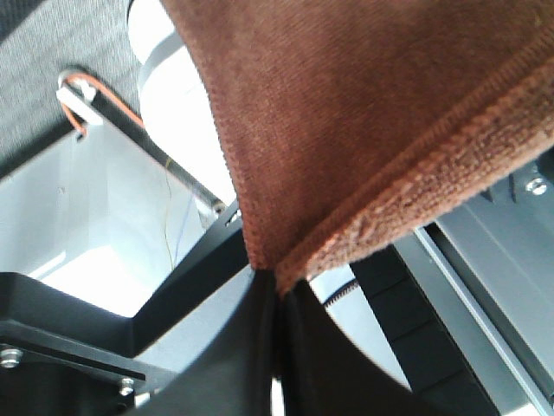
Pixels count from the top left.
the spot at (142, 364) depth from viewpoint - 25cm
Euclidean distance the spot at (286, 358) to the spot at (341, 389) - 3cm
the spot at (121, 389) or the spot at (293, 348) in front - the spot at (293, 348)
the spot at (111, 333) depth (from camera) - 24cm
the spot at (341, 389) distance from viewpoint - 7cm
